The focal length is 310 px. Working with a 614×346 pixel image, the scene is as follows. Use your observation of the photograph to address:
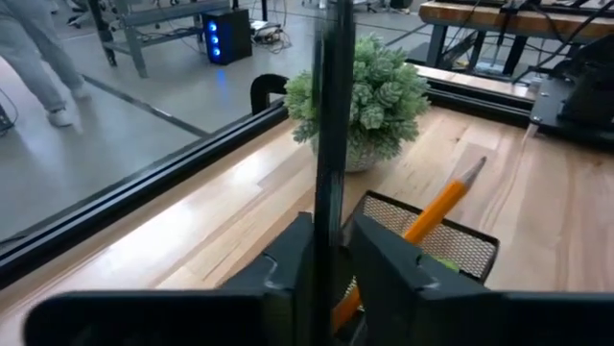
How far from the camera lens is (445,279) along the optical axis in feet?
0.201

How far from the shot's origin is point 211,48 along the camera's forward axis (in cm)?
317.9

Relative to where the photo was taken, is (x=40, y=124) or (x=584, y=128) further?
(x=40, y=124)

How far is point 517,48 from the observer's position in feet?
7.492

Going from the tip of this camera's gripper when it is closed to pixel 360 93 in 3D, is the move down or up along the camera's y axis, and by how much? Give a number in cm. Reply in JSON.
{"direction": "up", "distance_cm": 9.0}

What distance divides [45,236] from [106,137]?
2177 millimetres

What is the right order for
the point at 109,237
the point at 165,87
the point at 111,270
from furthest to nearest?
the point at 165,87
the point at 109,237
the point at 111,270

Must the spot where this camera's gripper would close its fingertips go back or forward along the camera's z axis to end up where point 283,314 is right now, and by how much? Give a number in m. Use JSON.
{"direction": "back", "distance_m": 0.072}

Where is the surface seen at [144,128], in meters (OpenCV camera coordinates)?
(-1.167, -0.336, 2.192)

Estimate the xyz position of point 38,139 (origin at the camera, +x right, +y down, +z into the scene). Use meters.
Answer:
(-1.815, -0.241, 2.066)

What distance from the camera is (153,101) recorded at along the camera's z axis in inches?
100.08

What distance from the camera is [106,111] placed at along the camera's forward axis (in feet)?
7.859

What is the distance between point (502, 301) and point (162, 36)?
385.2cm

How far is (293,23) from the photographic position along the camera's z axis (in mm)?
4600

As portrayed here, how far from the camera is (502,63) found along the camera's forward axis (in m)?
2.412

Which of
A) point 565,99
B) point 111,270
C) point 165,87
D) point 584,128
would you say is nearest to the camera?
point 111,270

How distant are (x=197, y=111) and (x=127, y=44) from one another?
1.414 metres

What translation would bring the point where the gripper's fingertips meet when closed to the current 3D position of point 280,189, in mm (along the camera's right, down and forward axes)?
(-41, -4, 226)

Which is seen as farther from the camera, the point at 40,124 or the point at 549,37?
the point at 40,124

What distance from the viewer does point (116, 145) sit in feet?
6.618

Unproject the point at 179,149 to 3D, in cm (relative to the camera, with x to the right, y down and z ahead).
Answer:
(-81.9, -16.7, 196.6)

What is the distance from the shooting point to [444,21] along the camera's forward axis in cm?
134.2

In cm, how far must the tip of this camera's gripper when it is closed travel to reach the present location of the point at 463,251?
16.9

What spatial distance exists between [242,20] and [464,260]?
3460 mm

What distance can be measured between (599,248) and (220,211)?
34.8 cm

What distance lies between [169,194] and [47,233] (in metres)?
0.106

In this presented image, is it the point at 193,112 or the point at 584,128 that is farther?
the point at 193,112
